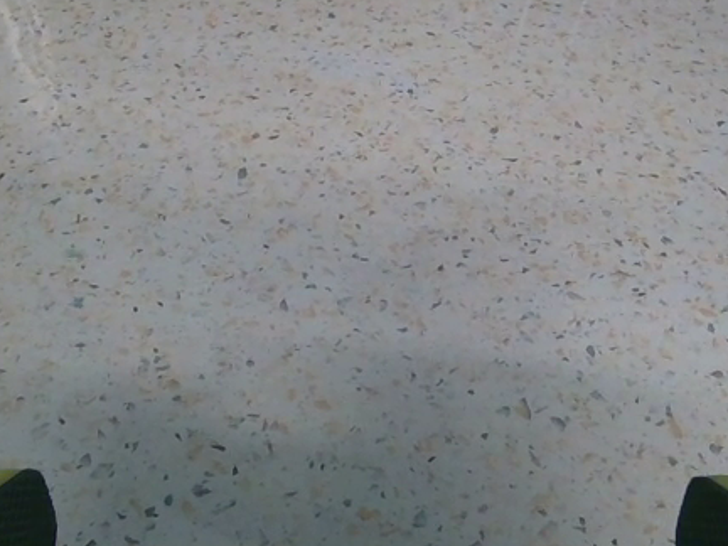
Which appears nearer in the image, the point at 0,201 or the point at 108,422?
the point at 108,422

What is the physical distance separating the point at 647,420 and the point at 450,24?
0.633 feet

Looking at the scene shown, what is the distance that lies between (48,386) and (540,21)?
9.94 inches

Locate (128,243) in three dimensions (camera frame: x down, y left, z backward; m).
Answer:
(-0.009, 0.075, -0.208)

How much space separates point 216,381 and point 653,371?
0.12 meters

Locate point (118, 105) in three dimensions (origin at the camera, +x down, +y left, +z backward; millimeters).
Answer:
(-64, 94, -248)

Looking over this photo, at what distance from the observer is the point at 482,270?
20.9 centimetres

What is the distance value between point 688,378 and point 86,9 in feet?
0.92

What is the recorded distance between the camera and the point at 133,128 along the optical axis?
0.24 m

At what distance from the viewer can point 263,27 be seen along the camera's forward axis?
0.934 ft

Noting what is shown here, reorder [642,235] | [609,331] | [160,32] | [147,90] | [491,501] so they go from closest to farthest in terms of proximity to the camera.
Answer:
[491,501] < [609,331] < [642,235] < [147,90] < [160,32]

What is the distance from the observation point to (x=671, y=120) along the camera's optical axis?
0.26m

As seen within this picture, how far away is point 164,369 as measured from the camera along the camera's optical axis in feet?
0.59

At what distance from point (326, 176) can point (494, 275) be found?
0.224 ft

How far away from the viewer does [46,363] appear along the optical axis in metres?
0.18

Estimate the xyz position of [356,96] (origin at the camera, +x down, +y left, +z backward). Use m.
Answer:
(-0.069, 0.003, -0.258)

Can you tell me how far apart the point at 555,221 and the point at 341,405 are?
3.92 inches

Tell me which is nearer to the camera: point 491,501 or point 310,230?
point 491,501

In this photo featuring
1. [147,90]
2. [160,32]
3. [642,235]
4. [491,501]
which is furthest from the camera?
[160,32]

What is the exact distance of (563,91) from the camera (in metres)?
0.27

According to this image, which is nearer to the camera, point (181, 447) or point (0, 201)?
point (181, 447)

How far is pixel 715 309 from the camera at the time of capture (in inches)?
8.03

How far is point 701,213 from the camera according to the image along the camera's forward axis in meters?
0.23
